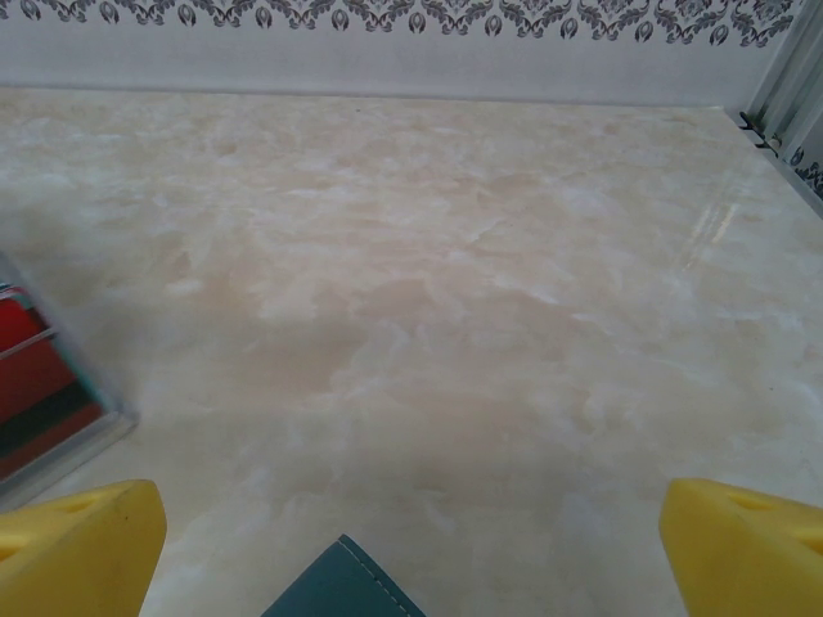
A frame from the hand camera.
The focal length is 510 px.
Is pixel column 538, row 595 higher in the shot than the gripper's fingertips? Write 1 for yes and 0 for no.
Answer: 0.
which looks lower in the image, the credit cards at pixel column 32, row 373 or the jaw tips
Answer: The jaw tips.
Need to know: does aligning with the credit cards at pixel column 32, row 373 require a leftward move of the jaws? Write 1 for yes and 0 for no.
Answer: 1
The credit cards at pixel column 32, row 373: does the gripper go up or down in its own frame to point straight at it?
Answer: Down.
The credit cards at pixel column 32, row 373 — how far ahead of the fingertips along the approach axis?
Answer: 3.2in.
